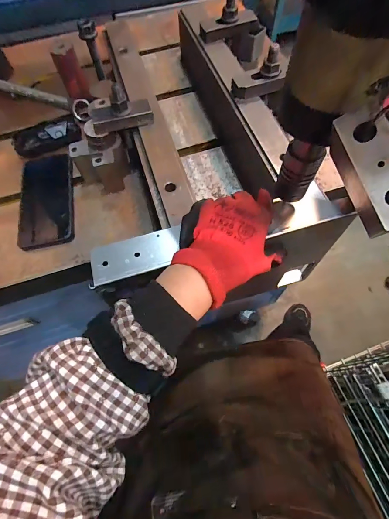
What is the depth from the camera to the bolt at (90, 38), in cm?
44.0
